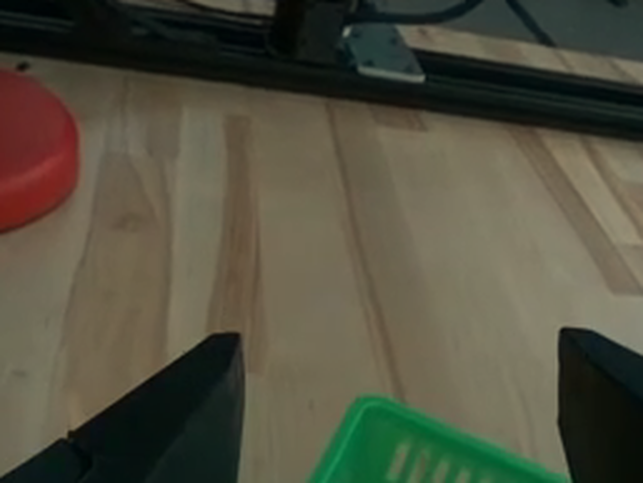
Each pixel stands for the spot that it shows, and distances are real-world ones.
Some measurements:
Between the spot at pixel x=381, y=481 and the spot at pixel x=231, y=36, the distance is 16.0 in.
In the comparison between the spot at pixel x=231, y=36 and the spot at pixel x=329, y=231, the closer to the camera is the spot at pixel x=329, y=231.
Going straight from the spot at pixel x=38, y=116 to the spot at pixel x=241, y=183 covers 4.5 in.
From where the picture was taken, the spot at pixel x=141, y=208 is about 16.7 in away.
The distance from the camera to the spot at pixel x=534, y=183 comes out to 21.3 in.
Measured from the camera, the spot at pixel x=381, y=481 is 10.6 in away.
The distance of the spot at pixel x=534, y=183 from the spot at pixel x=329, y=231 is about 6.7 in.
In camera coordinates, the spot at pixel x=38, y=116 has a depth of 17.0 in.
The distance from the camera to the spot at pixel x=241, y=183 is 18.4 in.
